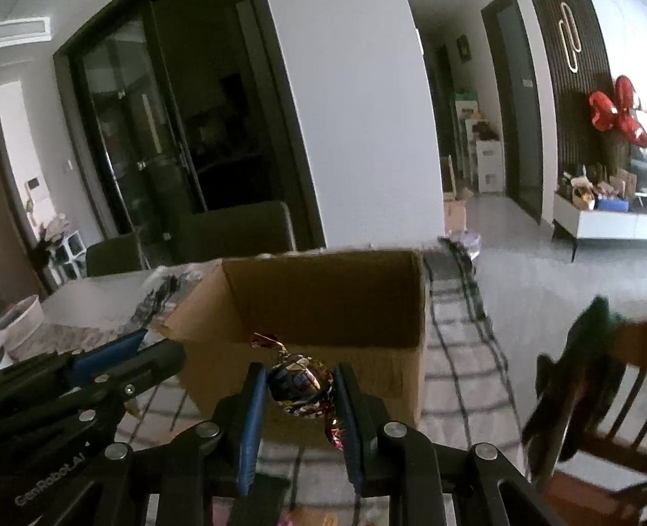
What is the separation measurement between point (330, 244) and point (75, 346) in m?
1.229

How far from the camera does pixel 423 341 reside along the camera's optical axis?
0.186 meters

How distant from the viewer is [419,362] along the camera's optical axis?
0.601 ft

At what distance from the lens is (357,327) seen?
0.355 m

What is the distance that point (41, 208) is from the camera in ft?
5.358

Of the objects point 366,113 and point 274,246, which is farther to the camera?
point 366,113

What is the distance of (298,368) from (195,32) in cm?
187.8

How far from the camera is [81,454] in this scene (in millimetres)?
55

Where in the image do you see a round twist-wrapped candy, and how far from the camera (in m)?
(298, 385), 0.105 m

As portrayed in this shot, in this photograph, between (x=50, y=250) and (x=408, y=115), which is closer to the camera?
(x=408, y=115)

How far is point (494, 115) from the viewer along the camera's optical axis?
9.229 feet

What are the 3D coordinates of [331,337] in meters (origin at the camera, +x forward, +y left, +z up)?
(0.371, -0.011, -0.090)

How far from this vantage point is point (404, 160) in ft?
4.249

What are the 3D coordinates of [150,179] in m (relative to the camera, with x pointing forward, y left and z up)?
(1.674, 1.066, 0.547)

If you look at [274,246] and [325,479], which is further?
[274,246]

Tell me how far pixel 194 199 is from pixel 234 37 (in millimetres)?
988

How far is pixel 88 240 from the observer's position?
1822 millimetres

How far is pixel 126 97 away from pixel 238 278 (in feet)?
6.019
